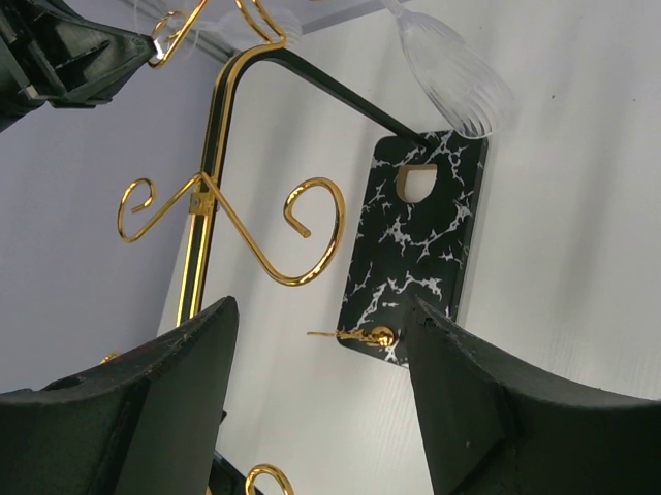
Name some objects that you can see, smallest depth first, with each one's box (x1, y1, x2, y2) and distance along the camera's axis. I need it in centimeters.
1. gold metal rack: [117, 0, 430, 495]; 26.0 cm
2. black marbled board: [338, 131, 487, 366]; 45.3 cm
3. clear plastic spatula: [215, 2, 303, 51]; 79.1 cm

